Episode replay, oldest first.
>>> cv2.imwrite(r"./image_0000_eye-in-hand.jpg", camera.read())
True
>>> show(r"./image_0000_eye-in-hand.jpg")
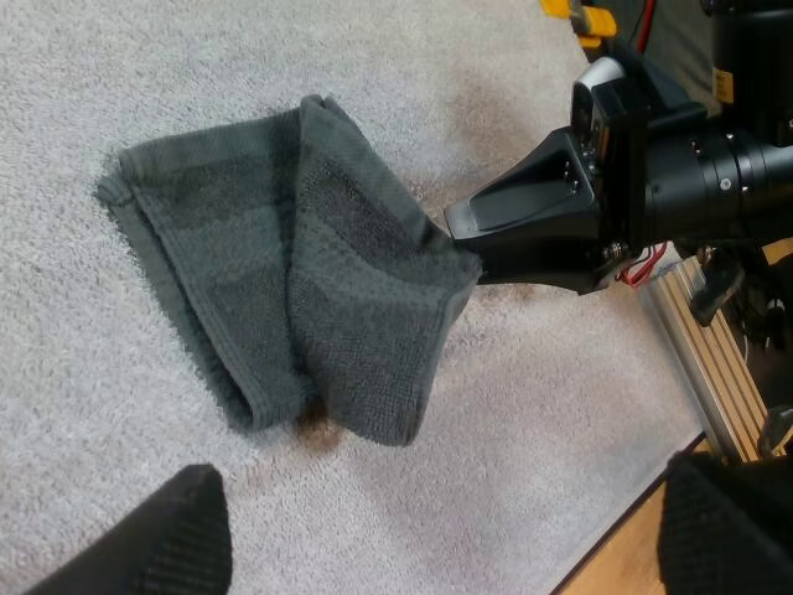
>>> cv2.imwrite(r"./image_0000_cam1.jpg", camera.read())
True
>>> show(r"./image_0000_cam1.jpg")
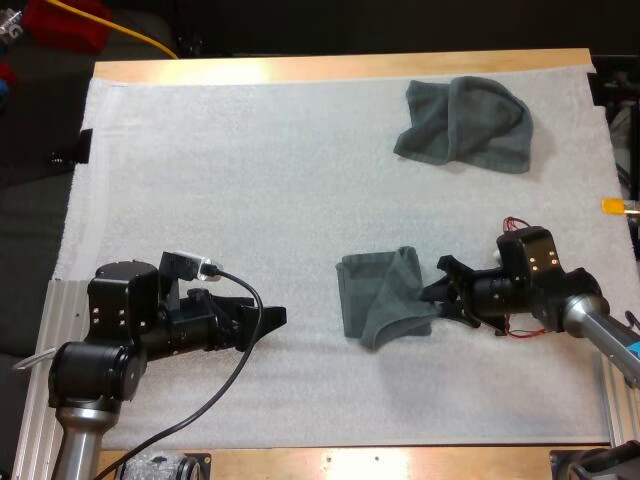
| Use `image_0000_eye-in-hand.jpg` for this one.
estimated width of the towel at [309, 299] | 17 centimetres |
